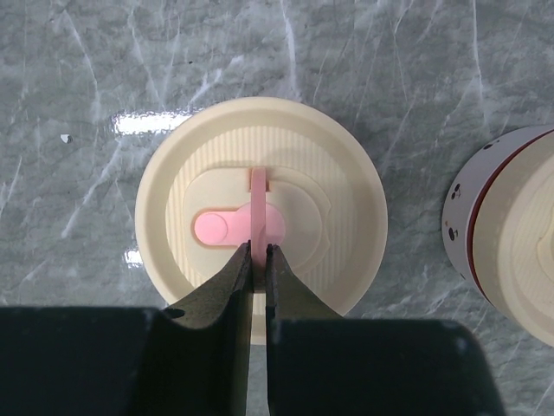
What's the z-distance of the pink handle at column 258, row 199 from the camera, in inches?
5.6
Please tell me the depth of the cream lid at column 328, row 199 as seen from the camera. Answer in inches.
6.0
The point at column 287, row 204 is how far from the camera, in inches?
5.9
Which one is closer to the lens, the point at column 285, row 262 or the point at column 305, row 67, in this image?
point at column 285, row 262
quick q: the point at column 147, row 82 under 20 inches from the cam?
Yes
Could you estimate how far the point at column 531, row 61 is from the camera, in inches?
7.9
